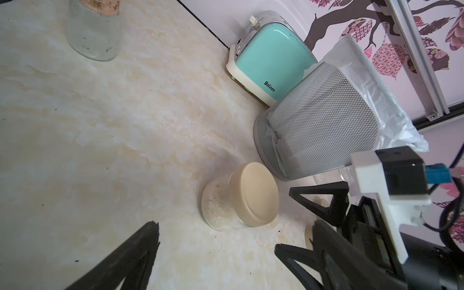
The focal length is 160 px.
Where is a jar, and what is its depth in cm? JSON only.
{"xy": [240, 196], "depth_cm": 20.1}
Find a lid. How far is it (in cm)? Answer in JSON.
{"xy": [253, 191], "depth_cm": 21.4}
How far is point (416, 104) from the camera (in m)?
0.71
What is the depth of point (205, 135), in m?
0.34
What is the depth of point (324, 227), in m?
0.08
